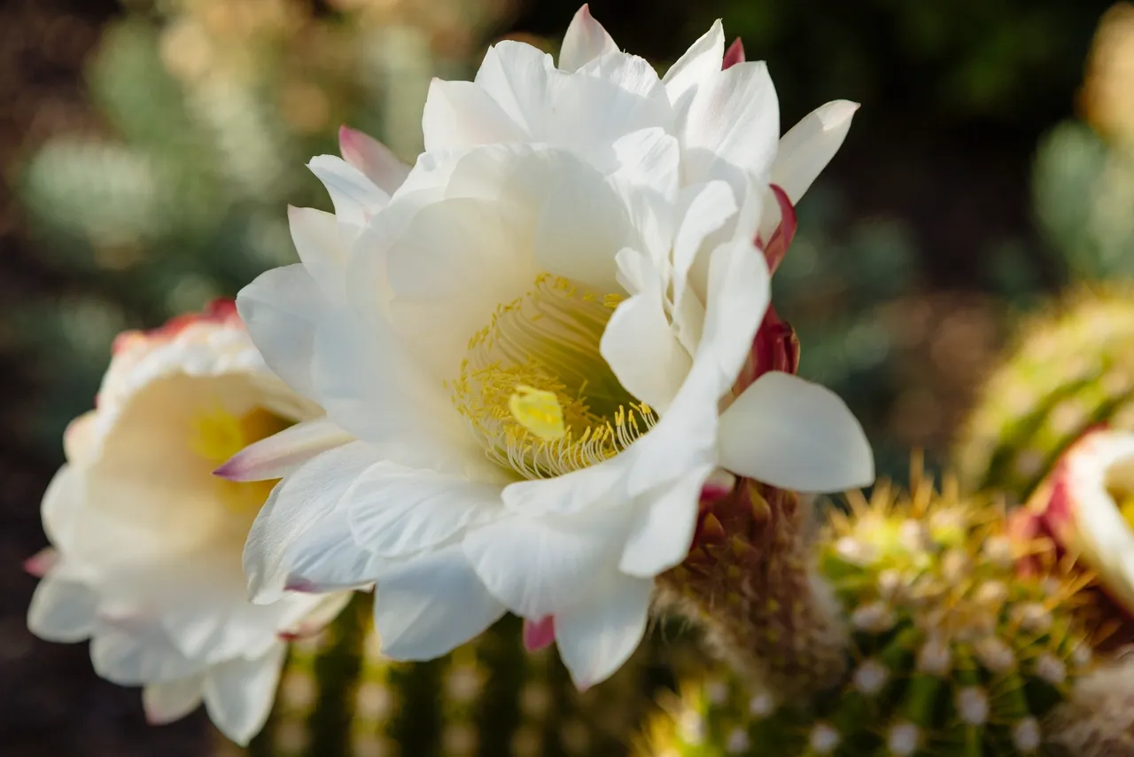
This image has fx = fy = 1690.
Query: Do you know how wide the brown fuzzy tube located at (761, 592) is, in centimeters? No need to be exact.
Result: 4 cm
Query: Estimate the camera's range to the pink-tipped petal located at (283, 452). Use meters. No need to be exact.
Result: 0.44 m
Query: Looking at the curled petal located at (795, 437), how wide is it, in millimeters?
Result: 25 mm
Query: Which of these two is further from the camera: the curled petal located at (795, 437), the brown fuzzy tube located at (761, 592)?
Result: the brown fuzzy tube
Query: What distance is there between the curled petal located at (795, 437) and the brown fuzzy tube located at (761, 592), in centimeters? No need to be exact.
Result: 9 cm
